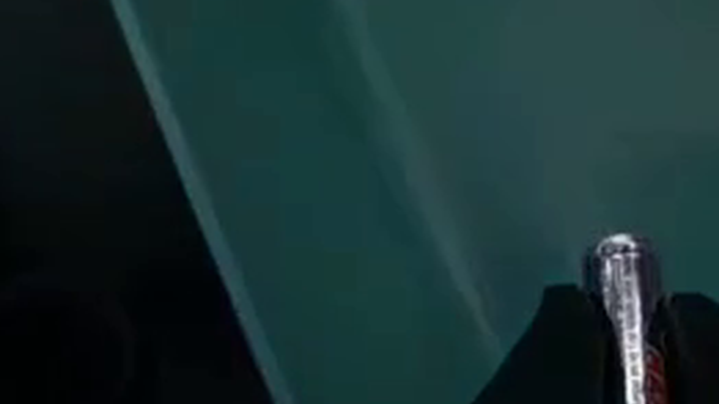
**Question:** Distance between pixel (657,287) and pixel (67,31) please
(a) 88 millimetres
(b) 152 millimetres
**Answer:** (b) 152 millimetres

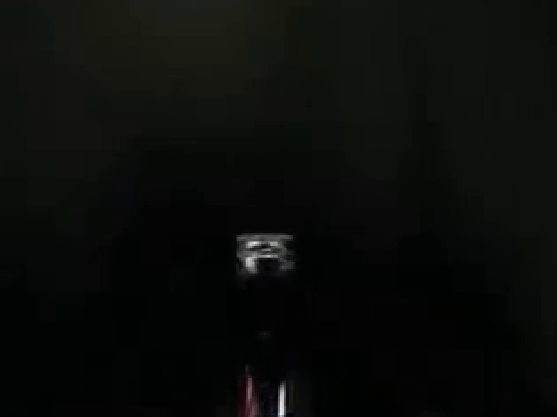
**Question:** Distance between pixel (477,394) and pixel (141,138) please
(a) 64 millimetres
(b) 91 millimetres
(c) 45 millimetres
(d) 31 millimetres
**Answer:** (a) 64 millimetres

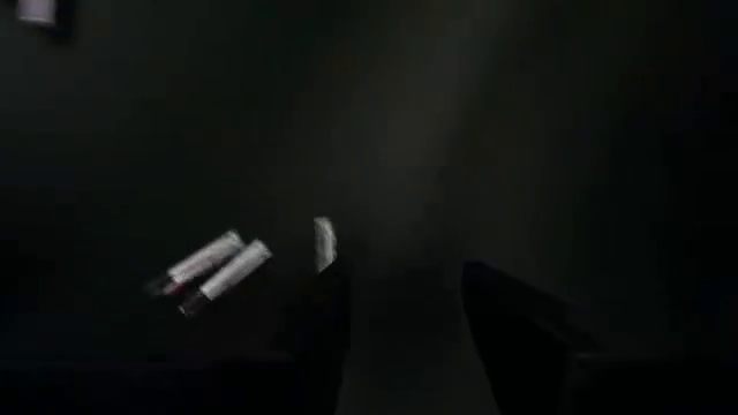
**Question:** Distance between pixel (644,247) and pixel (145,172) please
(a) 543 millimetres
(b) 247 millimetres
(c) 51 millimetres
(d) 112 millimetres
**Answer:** (b) 247 millimetres

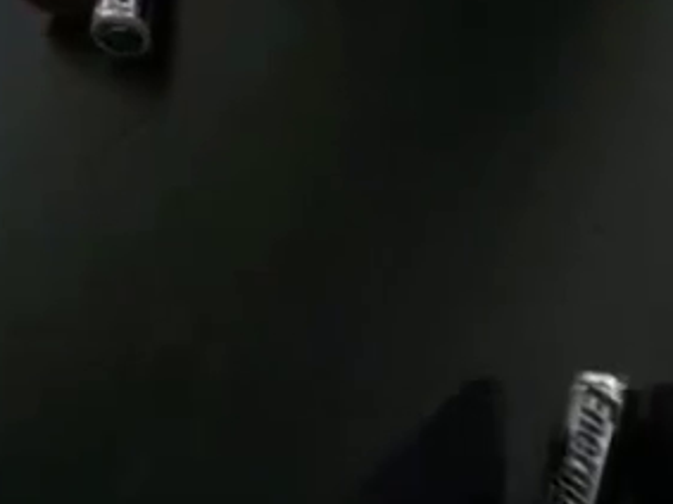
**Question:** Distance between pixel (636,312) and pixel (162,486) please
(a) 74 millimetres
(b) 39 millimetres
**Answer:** (a) 74 millimetres

